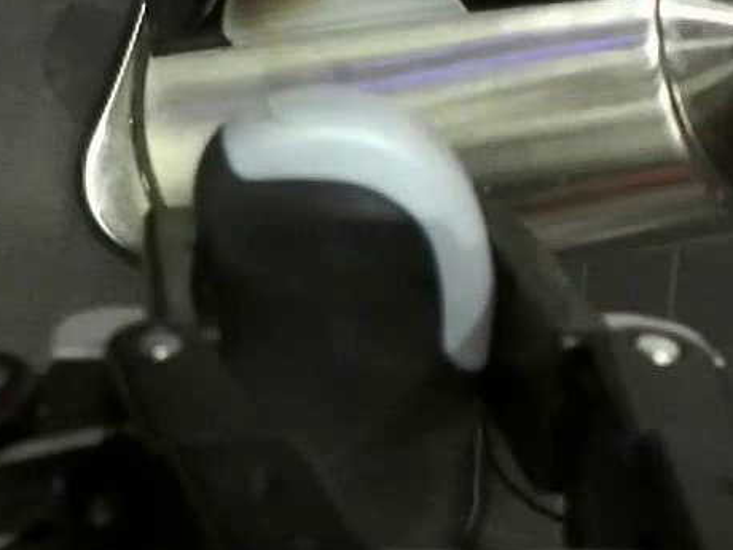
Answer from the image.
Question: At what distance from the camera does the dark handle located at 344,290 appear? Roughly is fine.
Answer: ~155mm

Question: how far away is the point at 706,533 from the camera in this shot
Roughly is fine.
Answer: ~99mm

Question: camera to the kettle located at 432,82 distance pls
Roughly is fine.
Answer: ~382mm

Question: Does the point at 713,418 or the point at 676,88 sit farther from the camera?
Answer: the point at 676,88

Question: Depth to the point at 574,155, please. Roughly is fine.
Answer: ~369mm

